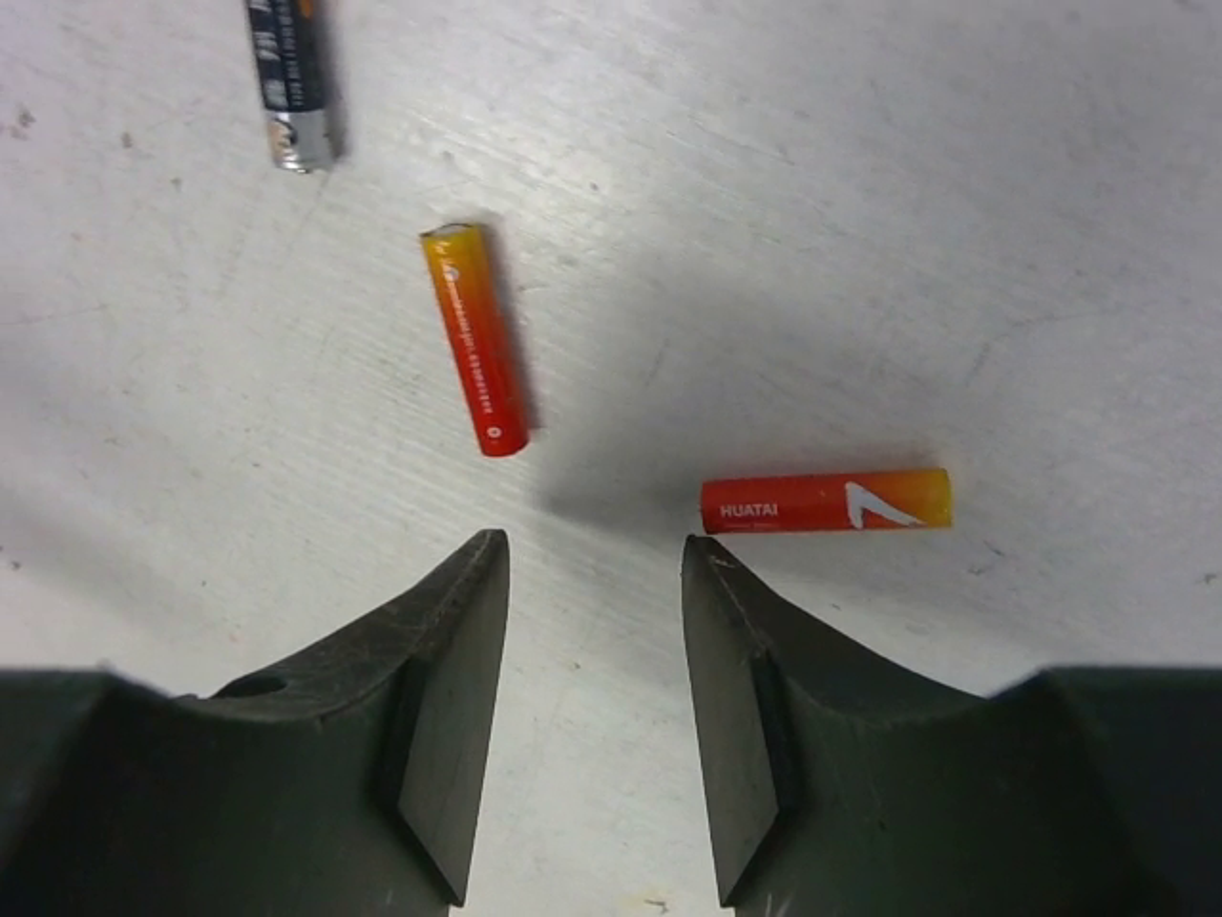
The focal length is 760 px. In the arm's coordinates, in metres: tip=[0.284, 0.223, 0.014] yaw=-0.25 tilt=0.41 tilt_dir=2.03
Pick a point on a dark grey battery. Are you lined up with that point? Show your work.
Dark grey battery: pixel (291, 81)
Going straight down, the gripper lands at: (606, 519)
Error right in the picture ~ -0.050 m
Error up in the picture ~ 0.083 m
Picture right, in the arm's axes = (cos(yaw), sin(yaw)) = (cos(-0.25), sin(-0.25)) = (0.969, -0.247)
Picture up, in the arm's axes = (-sin(yaw), cos(yaw)) = (0.247, 0.969)
Move = error right * picture right + error up * picture up = -0.050 * (0.969, -0.247) + 0.083 * (0.247, 0.969) = (-0.028, 0.093) m
Target = tip + move = (0.284, 0.223) + (-0.028, 0.093) = (0.256, 0.316) m
Length of the move = sqrt((-0.028)**2 + 0.093**2) = 0.097 m
Lined up (within 0.02 m)? 0.097 >= 0.02, so no
